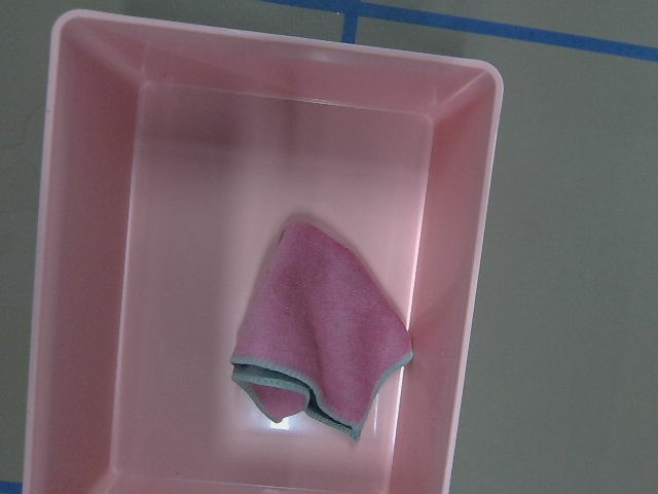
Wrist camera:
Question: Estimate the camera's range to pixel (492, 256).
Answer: 37.3 centimeters

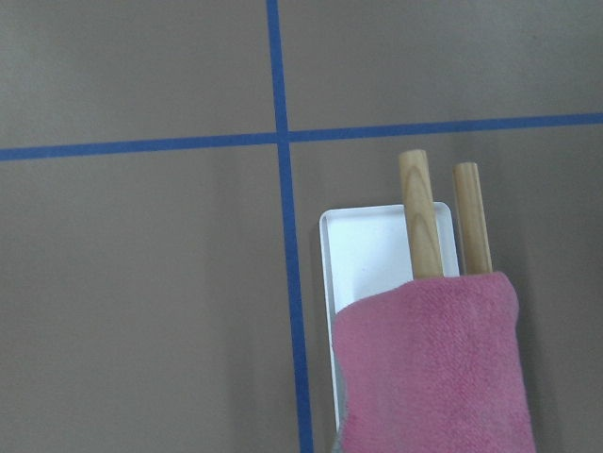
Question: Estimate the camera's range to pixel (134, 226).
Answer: 31.4 centimeters

